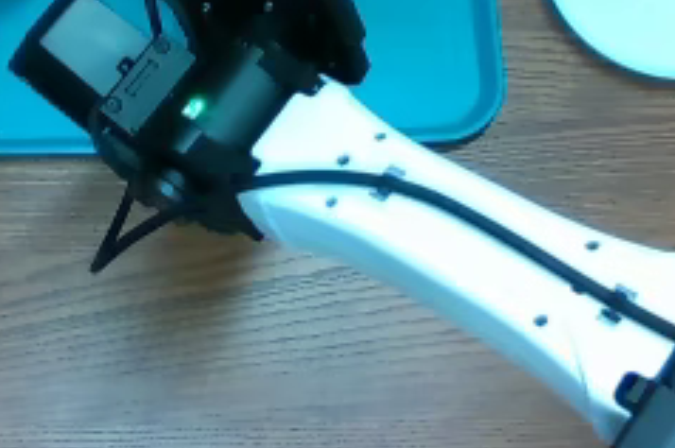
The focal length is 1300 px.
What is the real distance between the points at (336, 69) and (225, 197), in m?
0.162
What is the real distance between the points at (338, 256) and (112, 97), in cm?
13.5
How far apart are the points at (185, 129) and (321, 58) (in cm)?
15.4
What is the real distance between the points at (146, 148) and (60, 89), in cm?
7.7
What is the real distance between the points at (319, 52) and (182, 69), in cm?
9.9
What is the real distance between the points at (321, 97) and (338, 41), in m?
0.135
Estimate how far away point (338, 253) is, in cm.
53.3
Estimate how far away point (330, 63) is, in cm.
68.2
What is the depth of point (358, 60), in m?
0.675
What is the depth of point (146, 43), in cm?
61.4
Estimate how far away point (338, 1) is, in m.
0.661
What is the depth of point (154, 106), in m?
0.609
